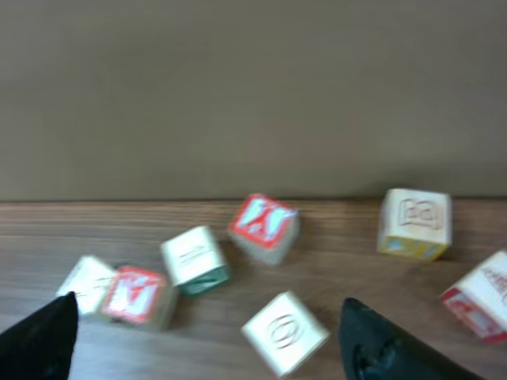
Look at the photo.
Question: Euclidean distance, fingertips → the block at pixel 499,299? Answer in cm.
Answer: 15.5

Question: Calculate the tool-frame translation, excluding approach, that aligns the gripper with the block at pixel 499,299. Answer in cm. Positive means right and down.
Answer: (13.8, 4.5)

